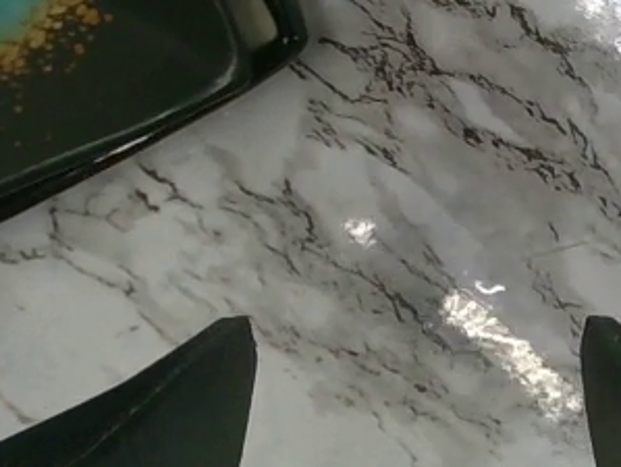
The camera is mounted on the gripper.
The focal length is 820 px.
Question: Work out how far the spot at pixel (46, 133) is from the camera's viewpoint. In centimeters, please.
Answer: The spot at pixel (46, 133) lies at roughly 16.1 cm from the camera.

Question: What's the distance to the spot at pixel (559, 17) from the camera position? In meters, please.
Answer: From the lens, the spot at pixel (559, 17) is about 0.167 m away.

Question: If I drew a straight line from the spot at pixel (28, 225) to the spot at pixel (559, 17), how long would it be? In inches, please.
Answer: From the spot at pixel (28, 225) to the spot at pixel (559, 17) it is 5.2 in.

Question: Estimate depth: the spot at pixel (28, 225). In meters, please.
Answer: The spot at pixel (28, 225) lies at roughly 0.206 m from the camera.

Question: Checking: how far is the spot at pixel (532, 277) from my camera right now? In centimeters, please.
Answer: Seen from the camera, the spot at pixel (532, 277) lies at a depth of 19.0 cm.

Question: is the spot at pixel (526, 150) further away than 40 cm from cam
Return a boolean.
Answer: False

